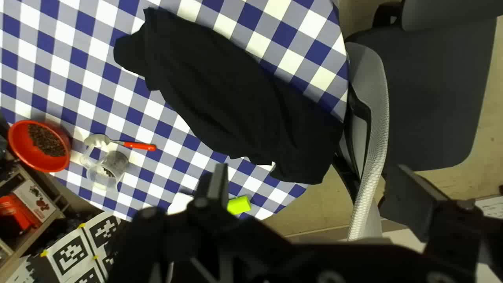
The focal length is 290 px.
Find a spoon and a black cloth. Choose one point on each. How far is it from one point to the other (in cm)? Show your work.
Spoon: at (95, 140), depth ~ 76.5 cm
Black cloth: at (248, 115), depth ~ 65.1 cm
Offset in the image plane ~ 41.2 cm
Depth offset = 76.5 - 65.1 = 11.4 cm
Straight-line distance = sqrt(offset in the image plane**2 + depth offset**2) = sqrt(41.2**2 + 11.4**2) = 42.7 cm
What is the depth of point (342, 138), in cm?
70.8
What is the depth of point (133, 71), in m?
0.64
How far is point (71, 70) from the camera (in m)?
0.70
